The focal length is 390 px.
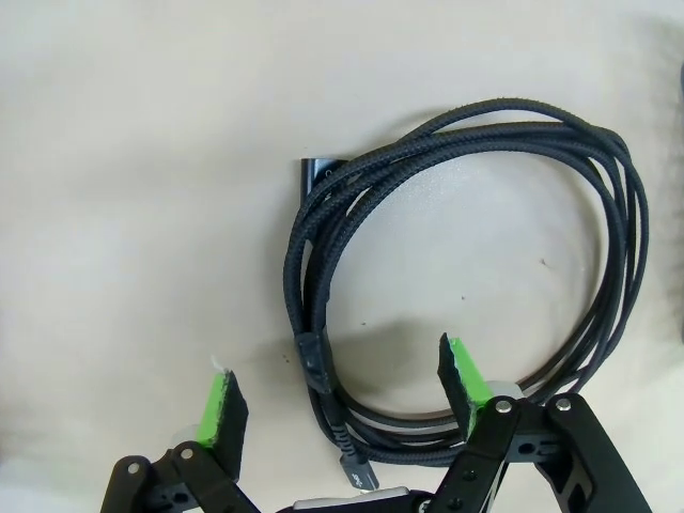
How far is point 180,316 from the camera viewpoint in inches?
5.98

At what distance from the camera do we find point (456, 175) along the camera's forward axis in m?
0.150

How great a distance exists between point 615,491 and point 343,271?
122 mm

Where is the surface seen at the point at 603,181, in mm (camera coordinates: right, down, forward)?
(125, -39, 156)

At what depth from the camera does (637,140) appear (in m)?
0.155

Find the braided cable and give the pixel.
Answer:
(470, 140)

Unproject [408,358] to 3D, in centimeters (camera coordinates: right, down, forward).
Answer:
(2.9, 4.3, 16.8)

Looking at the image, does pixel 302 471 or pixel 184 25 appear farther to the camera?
pixel 302 471

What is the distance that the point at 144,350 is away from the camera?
0.154 meters

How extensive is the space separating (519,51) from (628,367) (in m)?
0.196

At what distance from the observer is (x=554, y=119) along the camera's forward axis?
0.471 ft

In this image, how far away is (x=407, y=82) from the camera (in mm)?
138

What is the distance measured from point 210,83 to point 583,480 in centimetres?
17.2

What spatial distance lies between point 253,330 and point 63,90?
13.4 centimetres

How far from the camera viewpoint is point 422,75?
0.138m

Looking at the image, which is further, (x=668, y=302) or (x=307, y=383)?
(x=668, y=302)

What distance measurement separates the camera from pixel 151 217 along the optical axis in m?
0.141

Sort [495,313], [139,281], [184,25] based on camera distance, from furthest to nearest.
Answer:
[495,313]
[139,281]
[184,25]
